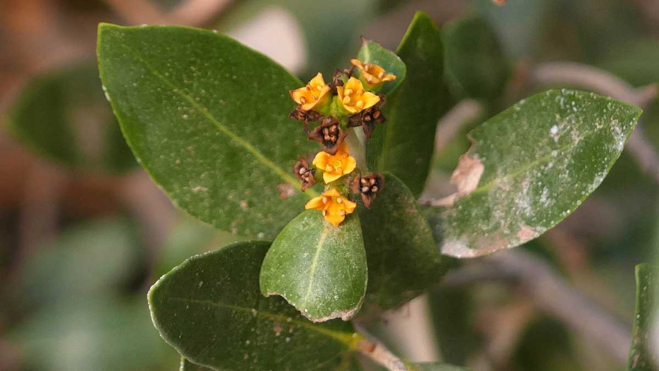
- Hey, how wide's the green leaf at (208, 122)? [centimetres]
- 3.2 cm.
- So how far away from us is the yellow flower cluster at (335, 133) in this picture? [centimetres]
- 17.8 cm.
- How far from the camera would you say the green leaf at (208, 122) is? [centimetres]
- 19.0 cm.
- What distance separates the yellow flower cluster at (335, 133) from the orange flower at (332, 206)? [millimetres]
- 13 mm.
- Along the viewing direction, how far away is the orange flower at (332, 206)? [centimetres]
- 17.5 cm.
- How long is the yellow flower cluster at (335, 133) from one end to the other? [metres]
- 0.029 m.
